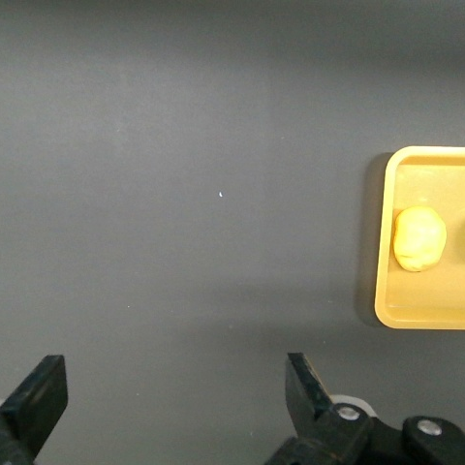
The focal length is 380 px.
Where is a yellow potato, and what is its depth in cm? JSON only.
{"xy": [420, 236], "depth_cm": 51.1}
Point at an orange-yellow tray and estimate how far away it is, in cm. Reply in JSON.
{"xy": [461, 181], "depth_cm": 54.7}
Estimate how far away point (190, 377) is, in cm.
59.6
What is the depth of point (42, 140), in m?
0.549
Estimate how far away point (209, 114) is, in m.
0.542
